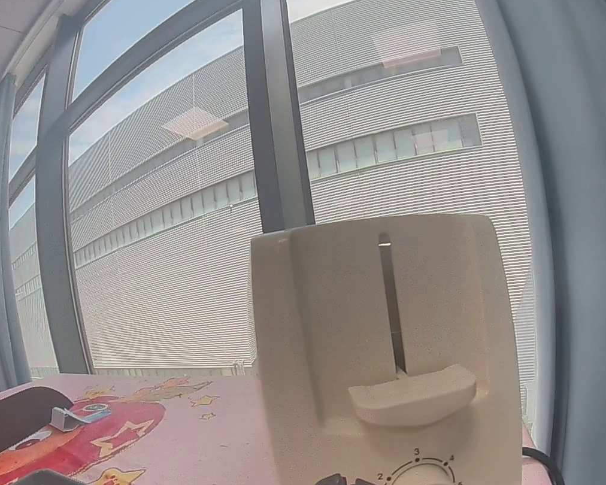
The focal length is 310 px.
Taking depth into account, the point at (520, 451) and the toaster seen at (373, 341) are 101 millimetres apart.
The camera is separated from the point at (318, 378) by 113 millimetres.
Judging by eye, the lever seen at (412, 395) is 102 millimetres from the camera.
The straight-line distance between the lever seen at (412, 395) and the point at (109, 476) is 283 millimetres.
The estimated depth of the point at (323, 42) from the camera is 924 millimetres.
Going straight from the point at (318, 378) to the point at (477, 302) covers 76 millimetres.
The point at (477, 302) appears at a camera distance of 120 millimetres.
The distance between the lens and the toaster seen at (373, 341) is 116 millimetres.
